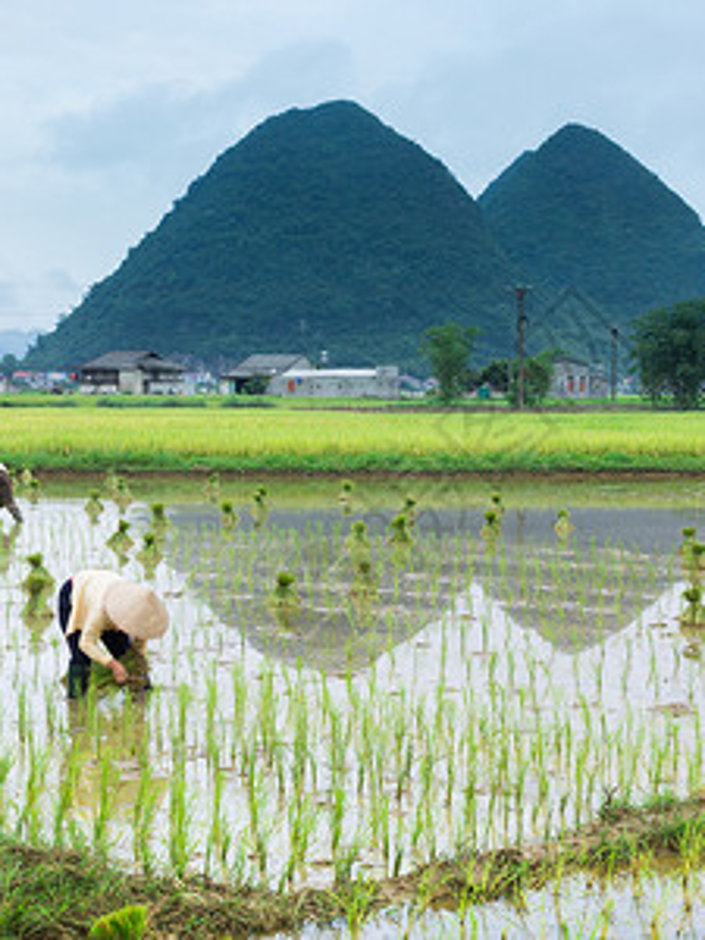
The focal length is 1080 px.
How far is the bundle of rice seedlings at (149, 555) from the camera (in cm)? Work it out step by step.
Edge pixels: (157, 534), (145, 577)
True size ≈ 40.1 cm
Size in pixels = sqrt((157 - 145)^2 + (577 - 534)^2) = 45 px
Depth = focal length * true size / size in pixels = 1080 * 40.1 / 45 = 962.4 cm
